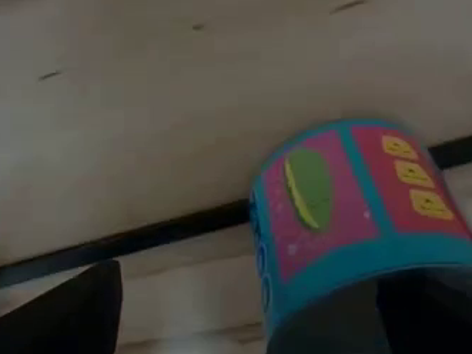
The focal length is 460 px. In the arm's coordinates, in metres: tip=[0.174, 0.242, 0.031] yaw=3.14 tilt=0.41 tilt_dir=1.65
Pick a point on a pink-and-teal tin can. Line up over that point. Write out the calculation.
Pink-and-teal tin can: at (365, 253)
Going straight down, the gripper lands at: (249, 196)
Gap right in the picture ~ 0.023 m
Gap up in the picture ~ 0.011 m, after correcting for the viewing angle (in raw pixels, the point is below the landing spot)
Picture right, in the arm's axes = (cos(yaw), sin(yaw)) = (cos(3.14), sin(3.14)) = (-1.000, 0.002)
Picture up, in the arm's axes = (-sin(yaw), cos(yaw)) = (-0.002, -1.000)
Move = gap right * picture right + gap up * picture up = 0.023 * (-1.000, 0.002) + 0.011 * (-0.002, -1.000) = (-0.023, -0.011) m
New position = tip + move = (0.174, 0.242) + (-0.023, -0.011) = (0.151, 0.231) m
Distance to move = sqrt((-0.023)**2 + (-0.011)**2) = 0.025 m
Lined up before moving (within 0.02 m)? 0.025 >= 0.02, so no
